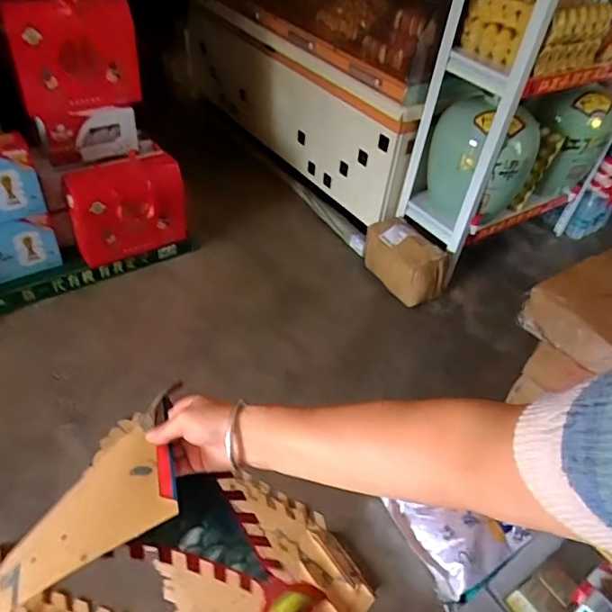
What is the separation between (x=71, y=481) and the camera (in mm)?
1301

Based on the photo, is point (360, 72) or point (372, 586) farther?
point (360, 72)

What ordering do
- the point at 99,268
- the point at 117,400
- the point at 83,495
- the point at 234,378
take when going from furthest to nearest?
the point at 99,268
the point at 234,378
the point at 117,400
the point at 83,495

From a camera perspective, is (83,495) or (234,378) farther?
(234,378)

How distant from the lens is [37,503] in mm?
1292

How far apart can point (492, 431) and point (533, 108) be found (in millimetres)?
1371

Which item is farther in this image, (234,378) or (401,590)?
(234,378)

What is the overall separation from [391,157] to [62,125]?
109.6 centimetres

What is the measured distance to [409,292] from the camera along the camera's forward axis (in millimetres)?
1821

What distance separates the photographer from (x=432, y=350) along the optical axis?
5.678 feet

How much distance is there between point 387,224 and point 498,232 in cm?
41.4

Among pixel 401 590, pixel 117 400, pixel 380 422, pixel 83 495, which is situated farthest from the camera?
pixel 117 400

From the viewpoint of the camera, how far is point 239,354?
64.28 inches

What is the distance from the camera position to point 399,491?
1.323 ft

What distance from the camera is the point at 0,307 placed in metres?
1.645

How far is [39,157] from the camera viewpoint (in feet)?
5.668

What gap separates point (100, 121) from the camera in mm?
1729

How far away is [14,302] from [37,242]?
0.208m

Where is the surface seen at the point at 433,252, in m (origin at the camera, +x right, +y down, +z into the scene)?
(0.420, -0.177, 1.721)

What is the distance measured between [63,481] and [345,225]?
4.418ft

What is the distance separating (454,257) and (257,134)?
1.269 m

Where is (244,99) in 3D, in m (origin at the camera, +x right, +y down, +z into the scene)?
(-0.295, -0.989, 2.498)

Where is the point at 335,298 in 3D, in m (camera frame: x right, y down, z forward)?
(0.099, -0.026, 1.760)
